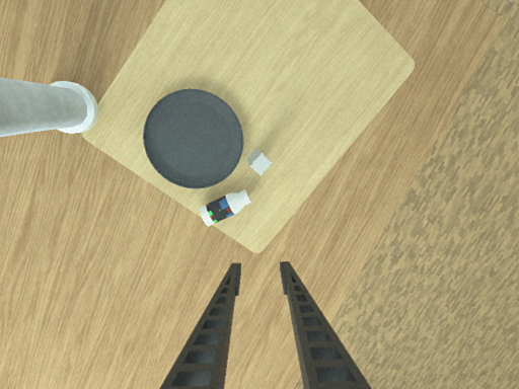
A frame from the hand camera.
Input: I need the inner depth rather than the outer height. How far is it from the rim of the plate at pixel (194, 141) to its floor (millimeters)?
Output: 14 millimeters
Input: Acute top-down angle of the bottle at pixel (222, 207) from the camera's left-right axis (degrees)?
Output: 25°
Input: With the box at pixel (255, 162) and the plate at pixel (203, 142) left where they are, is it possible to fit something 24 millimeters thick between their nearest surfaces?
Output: No
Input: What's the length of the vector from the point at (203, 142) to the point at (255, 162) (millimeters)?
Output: 134 millimeters
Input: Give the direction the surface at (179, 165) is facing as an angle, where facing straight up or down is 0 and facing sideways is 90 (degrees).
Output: 0°
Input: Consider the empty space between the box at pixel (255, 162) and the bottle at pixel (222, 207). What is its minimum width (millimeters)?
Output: 50 millimeters
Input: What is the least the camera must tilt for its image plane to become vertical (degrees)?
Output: 73°
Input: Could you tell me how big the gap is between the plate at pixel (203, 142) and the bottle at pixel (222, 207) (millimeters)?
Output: 28 millimeters
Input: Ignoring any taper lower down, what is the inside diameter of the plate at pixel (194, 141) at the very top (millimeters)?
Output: 187 millimeters
